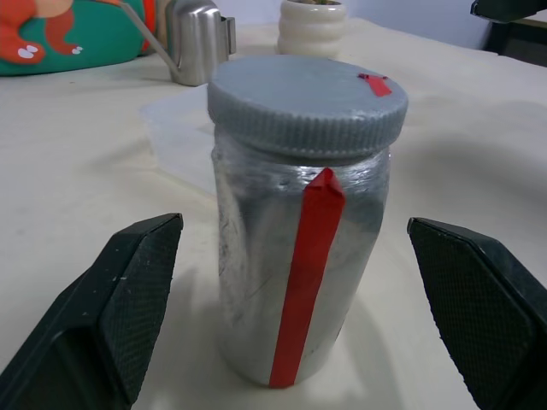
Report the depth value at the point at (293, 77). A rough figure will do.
8 centimetres

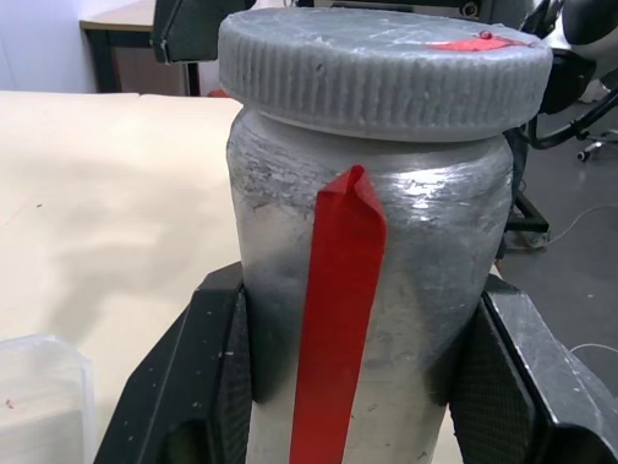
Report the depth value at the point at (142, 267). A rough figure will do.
35 centimetres

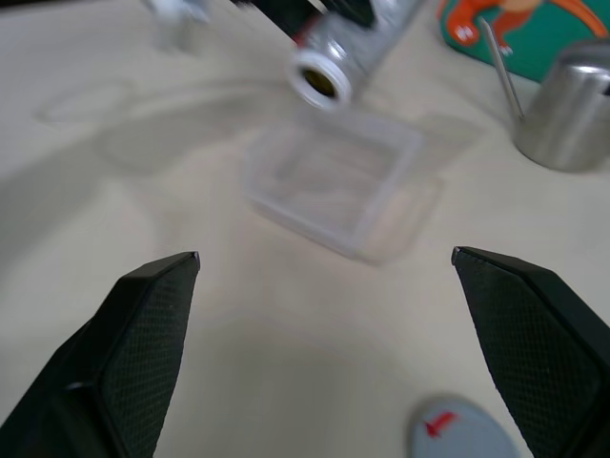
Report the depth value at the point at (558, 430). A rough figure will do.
6 centimetres

